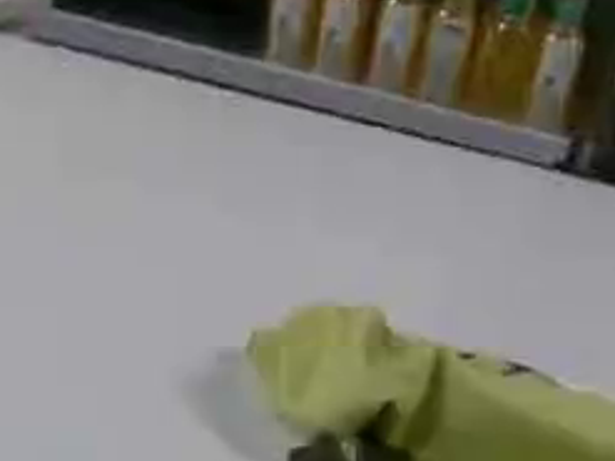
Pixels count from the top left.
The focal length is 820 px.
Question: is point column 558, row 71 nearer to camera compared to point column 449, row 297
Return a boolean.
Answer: False

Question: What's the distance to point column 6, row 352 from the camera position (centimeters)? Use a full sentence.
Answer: The depth of point column 6, row 352 is 24.4 cm.

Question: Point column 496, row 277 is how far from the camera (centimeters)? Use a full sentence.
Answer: From where the picture was taken, point column 496, row 277 is about 39.2 cm away.

